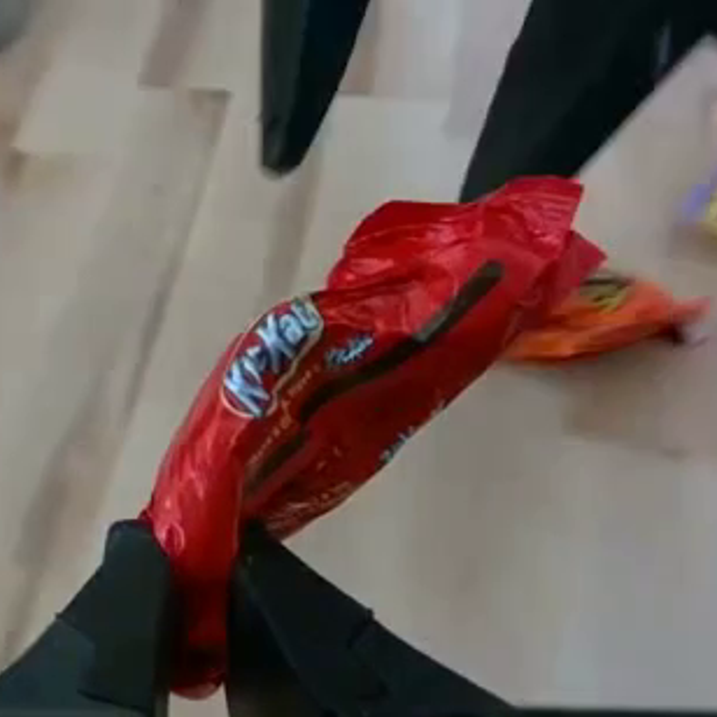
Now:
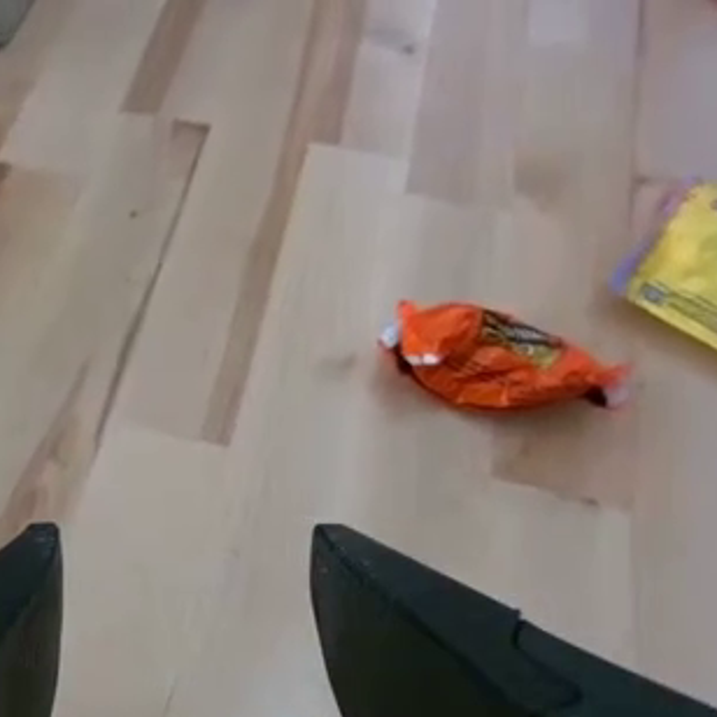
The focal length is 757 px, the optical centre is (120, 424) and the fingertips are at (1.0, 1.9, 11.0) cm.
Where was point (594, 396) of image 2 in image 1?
[670, 335]
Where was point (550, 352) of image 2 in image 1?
[617, 292]
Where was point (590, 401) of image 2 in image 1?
[665, 341]
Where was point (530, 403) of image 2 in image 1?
[596, 349]
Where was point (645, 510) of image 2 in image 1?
out of view
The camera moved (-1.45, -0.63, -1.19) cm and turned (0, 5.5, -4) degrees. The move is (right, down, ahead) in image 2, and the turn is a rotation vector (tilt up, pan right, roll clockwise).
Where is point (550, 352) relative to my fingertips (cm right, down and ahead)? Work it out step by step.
Match in image 1: (617, 292)
Lens distortion: small
With the camera's turn undone = (617, 292) rotated by (0, -5.5, 4) degrees = (526, 330)
Disparity in x = 526 - 550 = -24 px
Pixels from centre = 526 - 120 = 406 px
Depth = (focal length · move right - pixels from centre · move ahead) / disparity = (757 · (-1.45) - 406 · (-1.19)) / (-24) = (-1097.65 - (-483.14)) / (-24) = -614.51 / (-24) = 25.6 cm
Right of the camera = (x - centre x) · depth / focal length = (550 - 120) · 25.6 / 757 = 14.5 cm
Down from the camera = (y - centre y) · depth / focal length = (352 - 424) · 25.6 / 757 = -2.4 cm
Offset = (right, down, depth) - fingertips = (14.5, -2.4, 25.6) - (1.0, 1.9, 11.0) = (13.5, -4.3, 14.6) cm
Between the fingers? no
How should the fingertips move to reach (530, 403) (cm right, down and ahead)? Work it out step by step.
Match in image 1: (596, 349)
Lens distortion: small
With the camera's turn undone = (596, 349) rotated by (0, -5.5, 4) degrees = (504, 382)
Disparity in x = 504 - 530 = -26 px
Pixels from centre = 504 - 120 = 384 px
Depth = (focal length · move right - pixels from centre · move ahead) / disparity = (757 · (-1.45) - 384 · (-1.19)) / (-26) = (-1097.65 - (-456.96)) / (-26) = -640.69 / (-26) = 24.6 cm
Right of the camera = (x - centre x) · depth / focal length = (530 - 120) · 24.6 / 757 = 13.3 cm
Down from the camera = (y - centre y) · depth / focal length = (403 - 424) · 24.6 / 757 = -0.7 cm
Offset = (right, down, depth) - fingertips = (13.3, -0.7, 24.6) - (1.0, 1.9, 11.0) = (12.3, -2.6, 13.6) cm
Between the fingers? no
